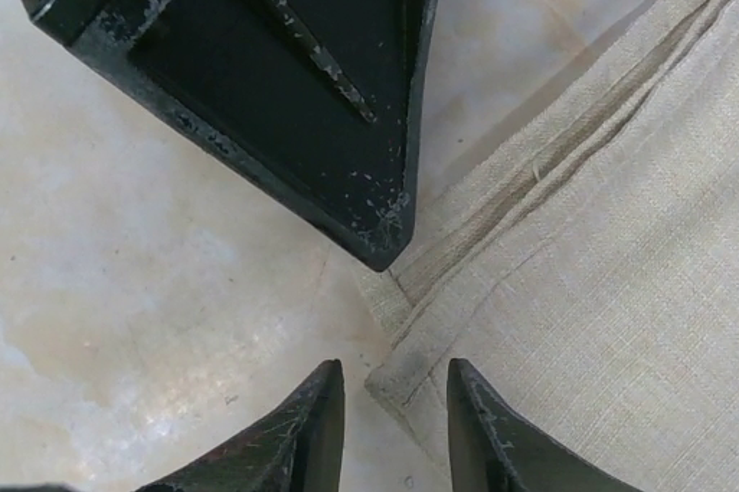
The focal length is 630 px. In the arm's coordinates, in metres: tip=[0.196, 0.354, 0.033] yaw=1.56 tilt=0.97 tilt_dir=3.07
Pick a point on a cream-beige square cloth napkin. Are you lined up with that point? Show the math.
Cream-beige square cloth napkin: pixel (715, 269)
Going straight down, the gripper lands at: (391, 372)
Gap right in the image ≈ 0.093 m
Gap up in the image ≈ 0.030 m
Image right, in the arm's axes = (cos(yaw), sin(yaw)) = (cos(1.56), sin(1.56)) = (0.011, 1.000)
Image up, in the arm's axes = (-sin(yaw), cos(yaw)) = (-1.000, 0.011)
Move = gap right · image right + gap up · image up = 0.093 · (0.011, 1.000) + 0.030 · (-1.000, 0.011) = (-0.029, 0.093) m
Target = tip + move = (0.196, 0.354) + (-0.029, 0.093) = (0.167, 0.447) m
Length of the move = √((-0.029)² + 0.093²) = 0.097 m
Lined up (within 0.02 m)? 0.097 ≥ 0.02, so no
